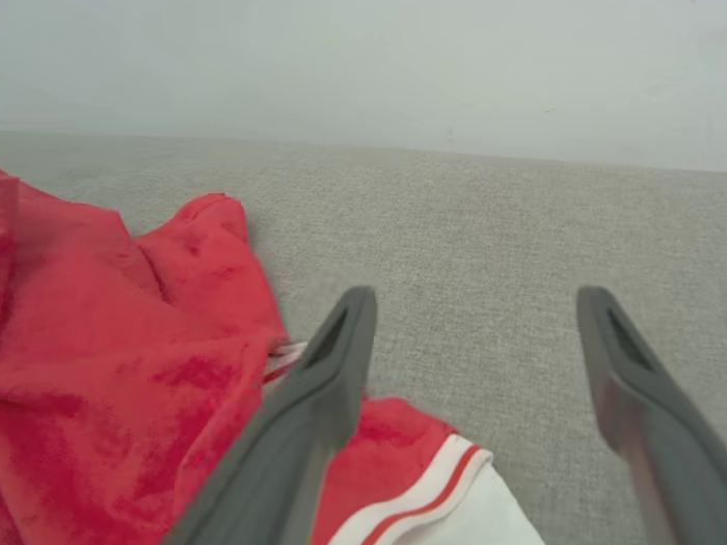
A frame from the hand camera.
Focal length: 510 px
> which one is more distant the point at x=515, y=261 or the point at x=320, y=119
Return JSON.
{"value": "point at x=320, y=119"}
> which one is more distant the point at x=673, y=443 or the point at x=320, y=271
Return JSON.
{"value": "point at x=320, y=271"}
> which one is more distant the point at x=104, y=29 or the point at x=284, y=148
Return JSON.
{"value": "point at x=104, y=29"}
